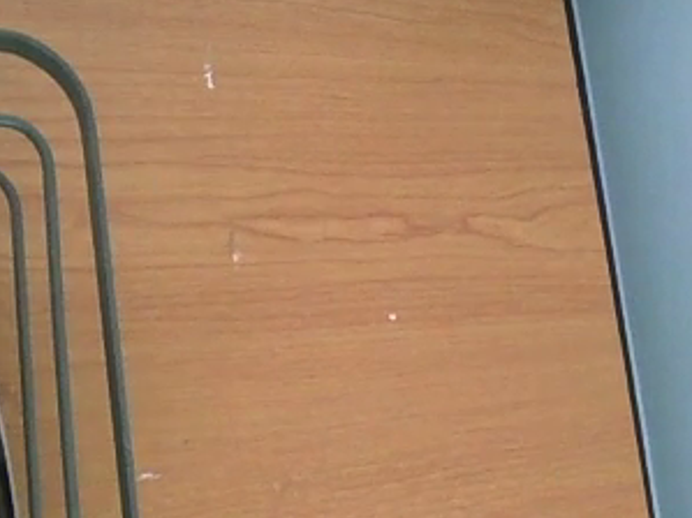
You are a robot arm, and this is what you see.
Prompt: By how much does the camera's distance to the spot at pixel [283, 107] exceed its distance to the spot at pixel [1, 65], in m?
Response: 0.055 meters

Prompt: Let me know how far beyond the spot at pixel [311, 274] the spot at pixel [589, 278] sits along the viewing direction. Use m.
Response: 0.076 meters

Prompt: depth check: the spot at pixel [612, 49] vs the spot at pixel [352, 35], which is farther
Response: The spot at pixel [612, 49]

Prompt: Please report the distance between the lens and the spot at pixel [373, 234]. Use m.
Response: 0.417 meters

